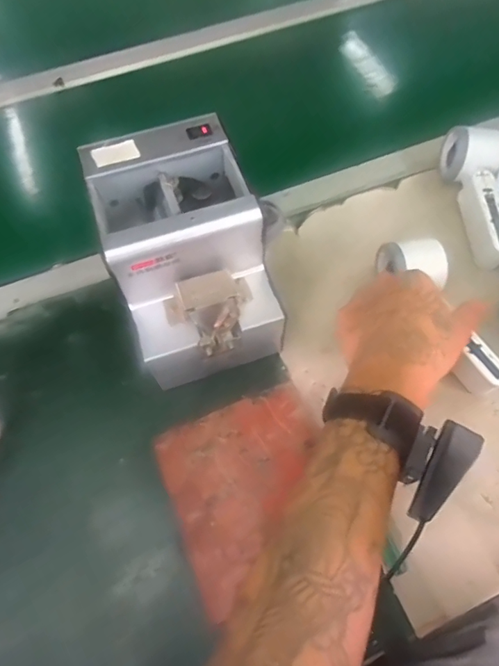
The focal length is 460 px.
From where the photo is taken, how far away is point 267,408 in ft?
1.254

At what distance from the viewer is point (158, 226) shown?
0.337 m

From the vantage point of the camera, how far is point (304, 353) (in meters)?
0.451

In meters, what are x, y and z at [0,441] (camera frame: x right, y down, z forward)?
(-0.219, 0.095, 0.400)

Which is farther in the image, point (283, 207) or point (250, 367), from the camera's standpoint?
point (283, 207)

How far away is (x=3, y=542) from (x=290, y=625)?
0.866 ft

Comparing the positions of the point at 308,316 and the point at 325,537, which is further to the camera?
the point at 308,316

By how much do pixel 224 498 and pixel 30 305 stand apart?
0.283 metres

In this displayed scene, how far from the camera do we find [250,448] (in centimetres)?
36.9

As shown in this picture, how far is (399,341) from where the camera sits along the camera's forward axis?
1.106 ft

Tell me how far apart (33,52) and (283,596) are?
5.503ft

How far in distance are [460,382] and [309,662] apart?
0.947 ft

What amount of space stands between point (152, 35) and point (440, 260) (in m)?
1.552

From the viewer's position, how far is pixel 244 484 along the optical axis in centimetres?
35.7

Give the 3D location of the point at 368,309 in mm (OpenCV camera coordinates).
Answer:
(96, -19, 365)

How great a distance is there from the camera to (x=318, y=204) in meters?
0.517

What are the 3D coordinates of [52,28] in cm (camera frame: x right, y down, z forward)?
(-60.2, -93.0, 139.3)

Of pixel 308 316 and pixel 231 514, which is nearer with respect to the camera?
pixel 231 514

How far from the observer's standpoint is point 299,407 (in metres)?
0.380

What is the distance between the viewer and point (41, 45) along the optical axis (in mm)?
1400

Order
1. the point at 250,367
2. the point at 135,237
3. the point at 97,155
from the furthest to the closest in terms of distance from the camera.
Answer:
the point at 250,367, the point at 97,155, the point at 135,237

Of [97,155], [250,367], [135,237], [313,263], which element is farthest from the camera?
[313,263]

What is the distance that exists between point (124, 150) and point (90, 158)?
0.027 meters
